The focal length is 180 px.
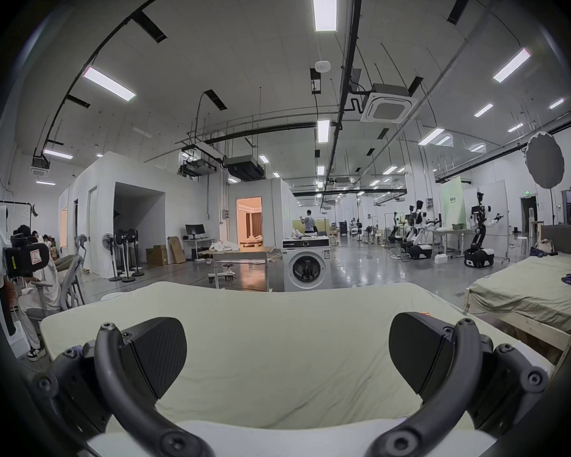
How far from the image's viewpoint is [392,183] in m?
8.462

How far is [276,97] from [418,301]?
652.0 centimetres

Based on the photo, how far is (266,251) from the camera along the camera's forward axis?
2275 millimetres

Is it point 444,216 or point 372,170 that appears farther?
point 372,170

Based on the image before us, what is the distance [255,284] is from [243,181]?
5.458 meters

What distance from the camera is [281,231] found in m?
7.302

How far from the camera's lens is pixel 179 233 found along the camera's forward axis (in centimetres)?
569.5

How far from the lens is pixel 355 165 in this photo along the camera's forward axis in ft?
31.646

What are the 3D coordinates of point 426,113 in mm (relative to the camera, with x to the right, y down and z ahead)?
(5787, -4764, 4946)

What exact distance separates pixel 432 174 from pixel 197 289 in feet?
27.241

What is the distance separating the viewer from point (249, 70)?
3717mm

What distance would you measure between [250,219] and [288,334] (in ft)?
24.172

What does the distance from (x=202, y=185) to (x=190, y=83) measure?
4.151 metres

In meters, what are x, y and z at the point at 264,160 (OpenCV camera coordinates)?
(-1.189, -3.733, 9.504)

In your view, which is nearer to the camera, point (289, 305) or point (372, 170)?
point (289, 305)

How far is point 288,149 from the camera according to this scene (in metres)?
9.063

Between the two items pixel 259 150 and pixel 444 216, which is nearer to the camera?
pixel 444 216

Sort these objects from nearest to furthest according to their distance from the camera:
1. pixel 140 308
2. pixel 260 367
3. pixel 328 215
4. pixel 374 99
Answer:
pixel 260 367
pixel 140 308
pixel 374 99
pixel 328 215

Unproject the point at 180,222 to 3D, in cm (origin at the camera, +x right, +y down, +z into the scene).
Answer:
(-372.6, -19.8, 577.0)

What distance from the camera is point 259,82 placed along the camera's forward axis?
4253mm

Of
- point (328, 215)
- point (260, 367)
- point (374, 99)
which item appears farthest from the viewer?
point (328, 215)

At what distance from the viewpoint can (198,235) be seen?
6362 millimetres

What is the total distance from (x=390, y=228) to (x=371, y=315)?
333.54 inches
